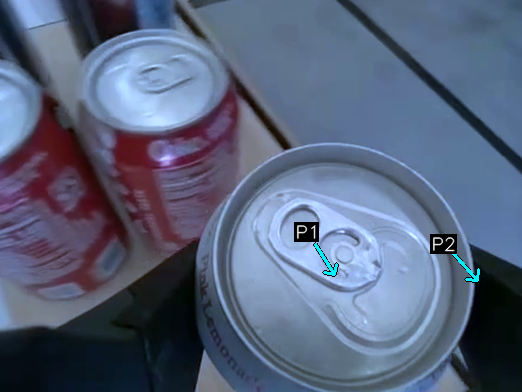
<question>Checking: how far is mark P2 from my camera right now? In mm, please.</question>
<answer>81</answer>
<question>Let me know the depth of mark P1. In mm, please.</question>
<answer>78</answer>
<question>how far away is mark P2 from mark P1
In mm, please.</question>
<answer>33</answer>
